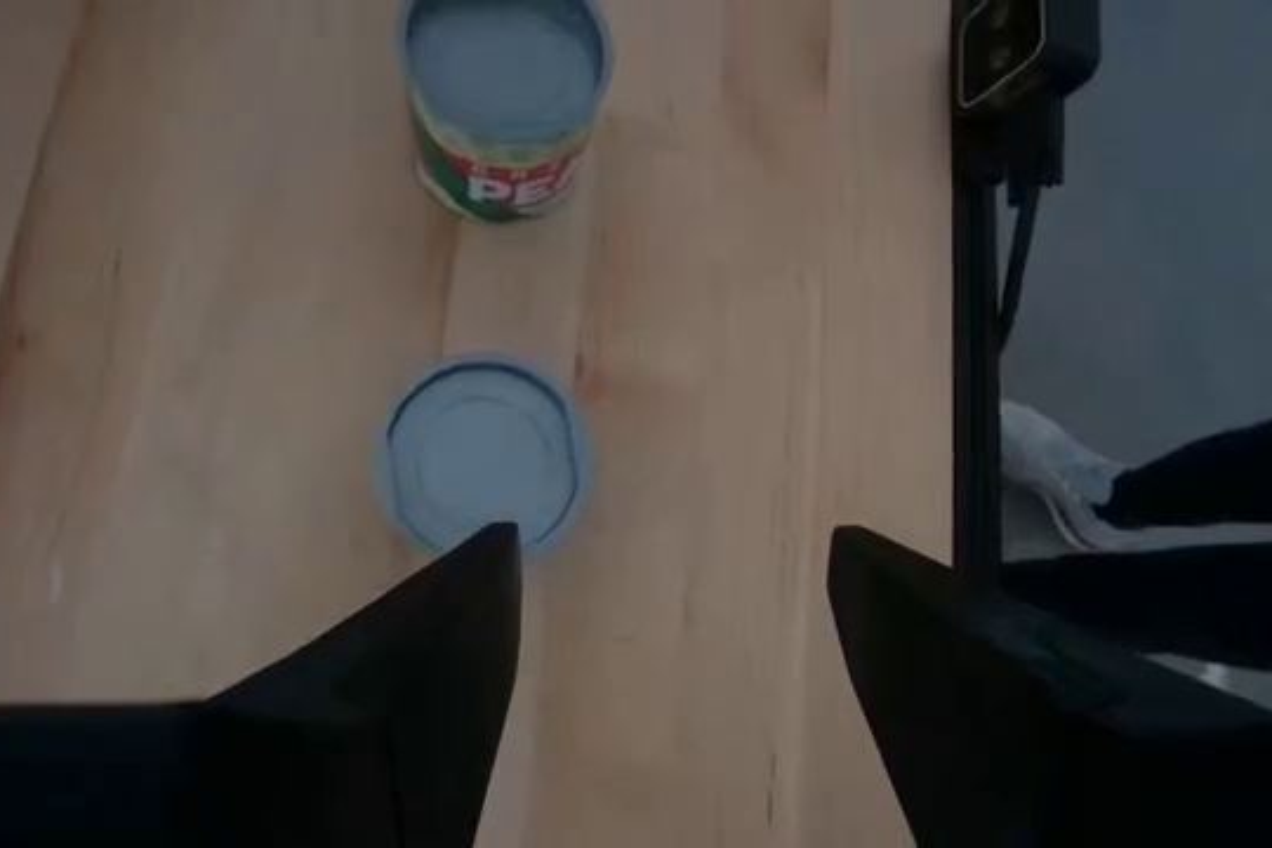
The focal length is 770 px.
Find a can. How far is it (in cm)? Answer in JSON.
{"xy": [505, 57], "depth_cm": 23.3}
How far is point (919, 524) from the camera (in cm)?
28.7
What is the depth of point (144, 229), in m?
0.251
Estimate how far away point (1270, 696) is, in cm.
105.9
